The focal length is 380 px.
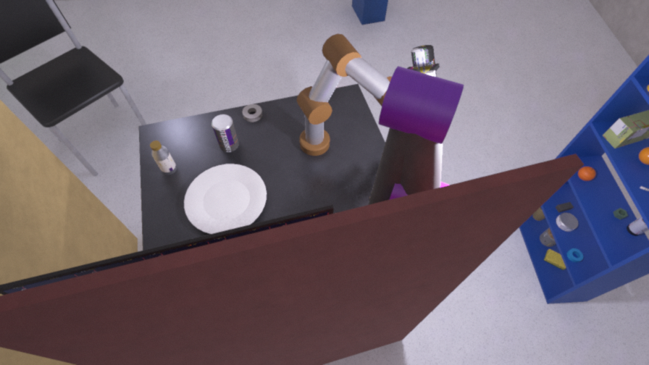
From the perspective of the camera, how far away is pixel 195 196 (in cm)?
118.4

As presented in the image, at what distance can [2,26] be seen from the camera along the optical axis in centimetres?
177.7

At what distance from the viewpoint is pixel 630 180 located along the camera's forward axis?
135.3 centimetres

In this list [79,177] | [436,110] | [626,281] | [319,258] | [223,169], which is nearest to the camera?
[319,258]

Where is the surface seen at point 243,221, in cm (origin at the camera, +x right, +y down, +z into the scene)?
(-24.2, 11.6, 113.9)

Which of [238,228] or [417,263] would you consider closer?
[238,228]

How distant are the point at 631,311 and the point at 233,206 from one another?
6.394ft

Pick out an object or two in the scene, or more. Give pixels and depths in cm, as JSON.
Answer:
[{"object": "can", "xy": [225, 132], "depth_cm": 120.4}, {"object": "plate", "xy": [224, 198], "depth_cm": 119.0}, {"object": "bottle", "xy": [163, 158], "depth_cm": 116.8}]

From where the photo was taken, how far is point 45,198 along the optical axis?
1.245 meters

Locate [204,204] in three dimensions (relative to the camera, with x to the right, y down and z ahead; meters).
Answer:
(-0.372, 0.069, 1.178)

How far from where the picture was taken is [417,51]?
3.993 feet

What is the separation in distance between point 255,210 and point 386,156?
55.8 centimetres

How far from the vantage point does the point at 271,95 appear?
255.2 cm

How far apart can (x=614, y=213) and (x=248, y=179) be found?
1469 millimetres

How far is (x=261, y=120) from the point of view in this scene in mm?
1368

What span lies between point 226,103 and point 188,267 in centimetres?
218.8

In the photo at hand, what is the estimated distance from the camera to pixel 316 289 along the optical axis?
695 mm

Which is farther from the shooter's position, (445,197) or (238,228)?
(238,228)
